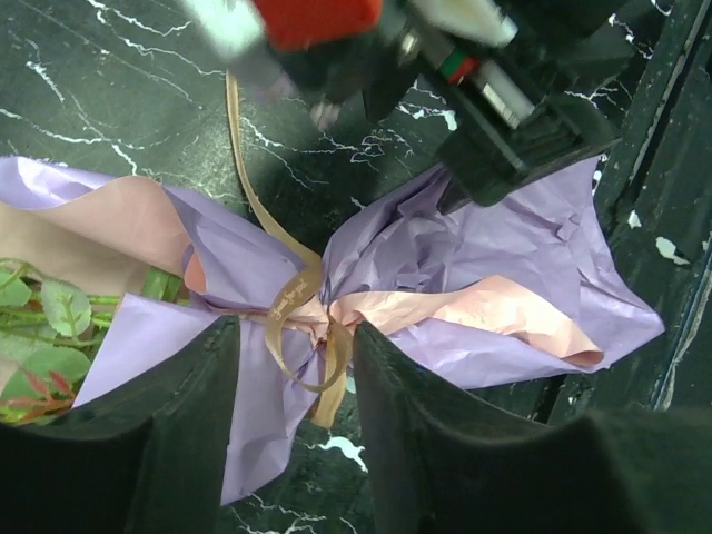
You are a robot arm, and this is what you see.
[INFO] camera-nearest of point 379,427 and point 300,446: Point 379,427
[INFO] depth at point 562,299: 27.7 centimeters
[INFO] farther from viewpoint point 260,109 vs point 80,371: Point 260,109
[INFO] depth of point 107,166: 24.3 centimeters
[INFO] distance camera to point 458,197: 21.5 centimeters
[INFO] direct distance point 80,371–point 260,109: 16.8 centimeters
